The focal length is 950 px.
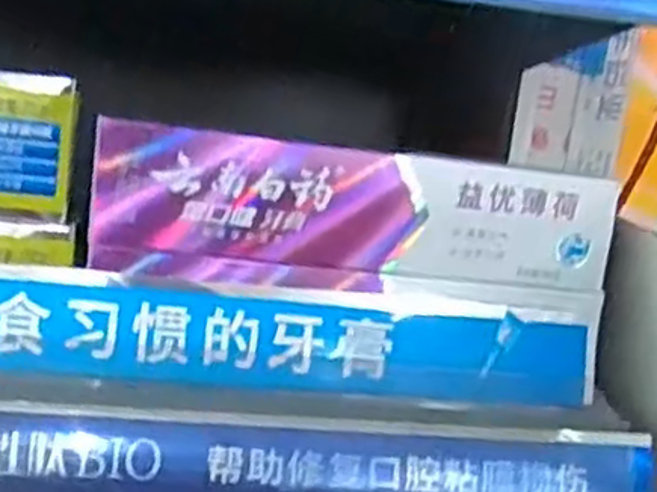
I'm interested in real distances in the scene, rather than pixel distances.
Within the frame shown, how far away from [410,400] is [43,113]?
0.18m

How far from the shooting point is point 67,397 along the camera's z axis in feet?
1.18

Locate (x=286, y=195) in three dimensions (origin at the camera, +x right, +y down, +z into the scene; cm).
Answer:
(-1.7, -2.0, 37.5)

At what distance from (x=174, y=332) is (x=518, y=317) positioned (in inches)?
5.65

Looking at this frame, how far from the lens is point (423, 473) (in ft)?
1.22

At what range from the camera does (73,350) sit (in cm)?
36.2

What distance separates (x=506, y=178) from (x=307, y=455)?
138mm

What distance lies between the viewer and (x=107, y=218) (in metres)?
0.36

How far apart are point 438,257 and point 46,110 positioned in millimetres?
165

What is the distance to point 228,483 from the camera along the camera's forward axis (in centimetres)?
35.5

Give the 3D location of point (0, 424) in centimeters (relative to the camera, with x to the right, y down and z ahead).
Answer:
(-12.2, 6.6, 34.7)

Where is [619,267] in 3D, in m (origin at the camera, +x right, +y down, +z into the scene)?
(0.133, 0.010, 0.444)

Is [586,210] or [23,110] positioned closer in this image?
[23,110]

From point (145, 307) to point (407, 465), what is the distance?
0.391 ft

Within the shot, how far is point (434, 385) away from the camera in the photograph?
391 millimetres

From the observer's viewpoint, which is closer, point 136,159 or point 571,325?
point 136,159

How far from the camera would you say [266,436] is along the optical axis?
367 millimetres

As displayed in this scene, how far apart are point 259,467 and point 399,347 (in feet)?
0.25

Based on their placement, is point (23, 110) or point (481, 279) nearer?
point (23, 110)

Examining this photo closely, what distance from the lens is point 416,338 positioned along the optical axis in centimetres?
39.1

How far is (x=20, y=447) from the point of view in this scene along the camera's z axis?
34.4 centimetres
